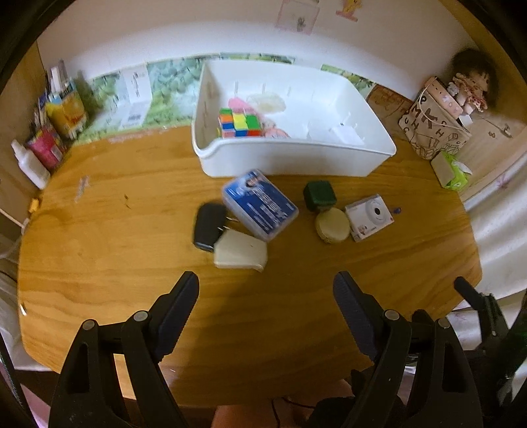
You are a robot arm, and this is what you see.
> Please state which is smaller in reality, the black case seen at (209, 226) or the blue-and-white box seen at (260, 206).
The black case.
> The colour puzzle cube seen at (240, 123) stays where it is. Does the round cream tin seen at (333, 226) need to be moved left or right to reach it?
Left.
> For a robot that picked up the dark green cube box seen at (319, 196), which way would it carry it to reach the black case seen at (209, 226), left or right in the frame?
Left.
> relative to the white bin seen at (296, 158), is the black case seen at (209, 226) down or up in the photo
Down.
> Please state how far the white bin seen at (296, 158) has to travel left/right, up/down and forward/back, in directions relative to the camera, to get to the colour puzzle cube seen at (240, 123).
Left by 77 millimeters; up by 52 millimeters; back by 0 millimeters.
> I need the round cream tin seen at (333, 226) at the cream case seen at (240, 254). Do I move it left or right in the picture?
Left.
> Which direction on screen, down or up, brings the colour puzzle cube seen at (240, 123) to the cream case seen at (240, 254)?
Down.
